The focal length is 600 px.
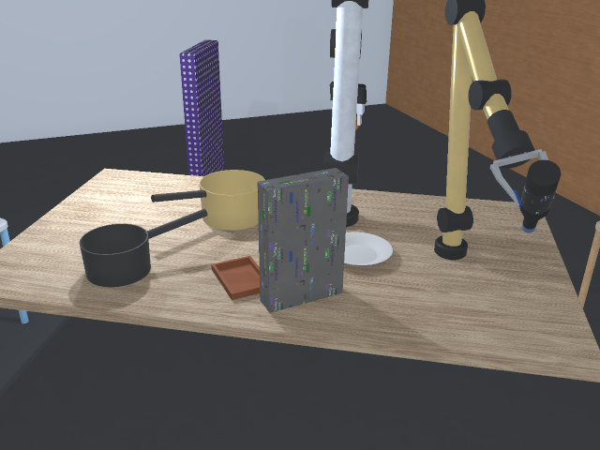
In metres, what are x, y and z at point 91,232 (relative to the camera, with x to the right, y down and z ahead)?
(-0.547, 0.021, 1.580)

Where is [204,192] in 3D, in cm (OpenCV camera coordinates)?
(-27.9, -9.5, 176.7)

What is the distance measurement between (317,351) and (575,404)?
3.061 ft

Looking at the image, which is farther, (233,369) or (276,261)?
(233,369)

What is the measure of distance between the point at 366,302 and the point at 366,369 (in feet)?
2.822

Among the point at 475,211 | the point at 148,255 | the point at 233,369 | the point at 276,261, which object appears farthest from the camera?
the point at 233,369

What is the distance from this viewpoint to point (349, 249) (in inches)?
66.53

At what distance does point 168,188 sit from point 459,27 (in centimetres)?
109.2

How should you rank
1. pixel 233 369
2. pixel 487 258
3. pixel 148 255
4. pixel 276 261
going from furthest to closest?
1. pixel 233 369
2. pixel 487 258
3. pixel 148 255
4. pixel 276 261

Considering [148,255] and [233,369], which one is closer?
[148,255]

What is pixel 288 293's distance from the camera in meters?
1.421

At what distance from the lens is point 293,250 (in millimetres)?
1375

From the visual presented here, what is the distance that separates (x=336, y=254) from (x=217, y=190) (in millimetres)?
628

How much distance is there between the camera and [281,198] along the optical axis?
130.1 cm

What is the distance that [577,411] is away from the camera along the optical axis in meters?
2.068

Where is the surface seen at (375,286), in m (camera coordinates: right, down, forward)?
(0.192, 0.156, 1.530)

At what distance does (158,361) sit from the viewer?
2274 mm

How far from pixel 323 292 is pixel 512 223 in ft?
2.402

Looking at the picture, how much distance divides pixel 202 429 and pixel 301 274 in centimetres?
85.2

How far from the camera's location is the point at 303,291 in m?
1.438

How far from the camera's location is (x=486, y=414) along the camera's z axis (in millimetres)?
2047

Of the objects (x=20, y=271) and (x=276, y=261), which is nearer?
(x=276, y=261)

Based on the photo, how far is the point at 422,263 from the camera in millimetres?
1633
